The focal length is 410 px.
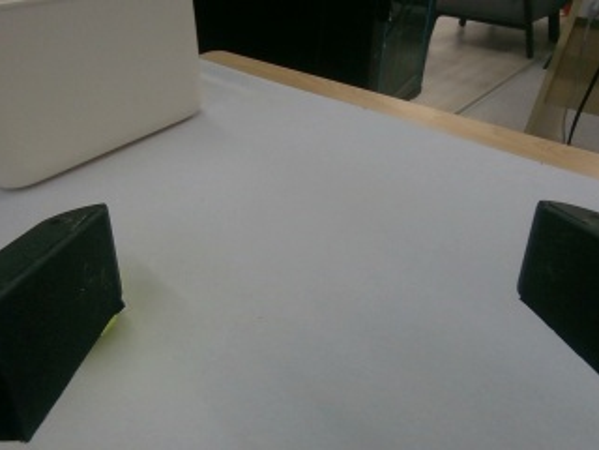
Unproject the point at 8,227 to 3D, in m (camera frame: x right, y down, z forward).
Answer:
(-0.233, 0.002, 0.318)

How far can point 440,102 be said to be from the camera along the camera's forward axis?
2207 mm

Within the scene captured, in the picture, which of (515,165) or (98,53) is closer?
(98,53)

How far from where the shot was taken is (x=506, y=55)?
2.84 metres

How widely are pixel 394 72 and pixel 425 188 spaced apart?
173.3 centimetres

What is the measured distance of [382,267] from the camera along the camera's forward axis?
28.4cm

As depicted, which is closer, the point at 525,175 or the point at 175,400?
the point at 175,400

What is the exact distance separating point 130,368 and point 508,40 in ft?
12.20

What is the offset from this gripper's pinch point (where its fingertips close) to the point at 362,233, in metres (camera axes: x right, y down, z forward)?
(0.042, 0.000, 0.200)

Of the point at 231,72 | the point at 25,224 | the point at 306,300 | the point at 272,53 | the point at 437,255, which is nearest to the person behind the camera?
the point at 306,300

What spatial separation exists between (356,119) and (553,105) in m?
1.29

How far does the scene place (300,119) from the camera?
1.553 feet

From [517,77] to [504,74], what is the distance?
9.1 cm

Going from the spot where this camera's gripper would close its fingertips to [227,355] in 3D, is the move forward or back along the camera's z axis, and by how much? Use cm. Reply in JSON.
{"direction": "forward", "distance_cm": 11.6}

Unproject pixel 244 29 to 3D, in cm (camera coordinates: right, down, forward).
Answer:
(-16.3, -57.9, 119.6)

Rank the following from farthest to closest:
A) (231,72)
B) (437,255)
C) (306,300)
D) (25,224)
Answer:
(231,72) > (25,224) > (437,255) > (306,300)

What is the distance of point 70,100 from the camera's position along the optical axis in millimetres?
350

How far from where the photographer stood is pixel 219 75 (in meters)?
0.59

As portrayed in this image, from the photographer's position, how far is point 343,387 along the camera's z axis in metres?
0.21

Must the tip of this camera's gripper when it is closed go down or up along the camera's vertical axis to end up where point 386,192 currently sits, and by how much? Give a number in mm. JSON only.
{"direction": "up", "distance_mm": 35}

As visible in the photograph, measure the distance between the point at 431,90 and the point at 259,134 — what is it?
2.17 m

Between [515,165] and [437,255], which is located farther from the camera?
[515,165]

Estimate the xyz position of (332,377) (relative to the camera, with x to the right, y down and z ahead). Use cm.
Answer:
(1.7, 8.2, 21.8)

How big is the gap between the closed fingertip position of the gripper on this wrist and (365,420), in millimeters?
128

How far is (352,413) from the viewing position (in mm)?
203

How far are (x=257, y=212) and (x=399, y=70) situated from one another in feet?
6.12

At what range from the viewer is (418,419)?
20.0cm
